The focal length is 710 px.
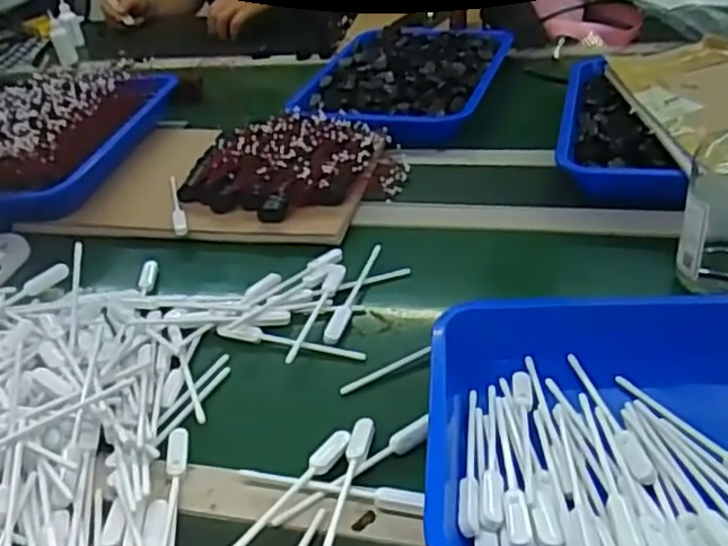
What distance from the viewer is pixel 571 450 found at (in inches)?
19.09

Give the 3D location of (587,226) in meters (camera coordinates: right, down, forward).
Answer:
(0.227, -0.048, 0.722)

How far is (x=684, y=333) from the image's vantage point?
2.003 feet

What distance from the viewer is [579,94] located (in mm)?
943

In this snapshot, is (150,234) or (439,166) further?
(439,166)

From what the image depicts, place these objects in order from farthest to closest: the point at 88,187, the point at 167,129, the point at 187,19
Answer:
the point at 187,19 → the point at 167,129 → the point at 88,187

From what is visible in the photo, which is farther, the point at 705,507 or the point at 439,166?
the point at 439,166

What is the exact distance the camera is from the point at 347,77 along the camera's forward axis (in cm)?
105.8

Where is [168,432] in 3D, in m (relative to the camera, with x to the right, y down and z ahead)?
(-0.149, 0.122, 0.544)

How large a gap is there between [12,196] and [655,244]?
0.694m

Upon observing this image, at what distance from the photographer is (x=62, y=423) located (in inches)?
21.77

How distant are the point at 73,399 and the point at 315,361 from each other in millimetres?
201

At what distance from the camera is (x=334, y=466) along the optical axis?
0.507 m

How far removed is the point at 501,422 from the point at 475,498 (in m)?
0.082

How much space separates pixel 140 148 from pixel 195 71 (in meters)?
0.254

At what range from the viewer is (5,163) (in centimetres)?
85.4

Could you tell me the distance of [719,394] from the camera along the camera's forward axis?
1.823 ft

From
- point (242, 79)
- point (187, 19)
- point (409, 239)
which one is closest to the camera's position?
point (409, 239)

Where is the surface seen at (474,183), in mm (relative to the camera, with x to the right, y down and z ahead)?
(133, -108, 855)

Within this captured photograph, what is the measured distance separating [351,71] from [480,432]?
708 mm

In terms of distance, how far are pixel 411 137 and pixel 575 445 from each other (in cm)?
52.0

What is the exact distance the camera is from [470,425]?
518 millimetres
